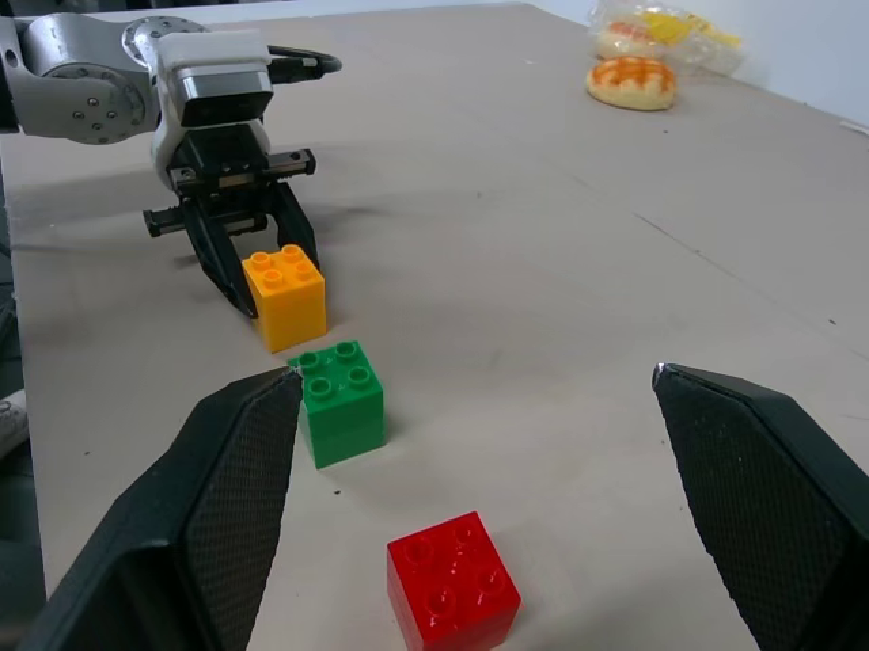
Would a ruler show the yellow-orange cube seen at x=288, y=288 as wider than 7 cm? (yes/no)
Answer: No
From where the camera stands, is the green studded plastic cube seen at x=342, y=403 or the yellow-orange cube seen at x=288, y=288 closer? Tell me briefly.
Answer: The green studded plastic cube is closer to the camera.
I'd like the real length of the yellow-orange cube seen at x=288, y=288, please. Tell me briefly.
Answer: It comes to about 4.6 cm.
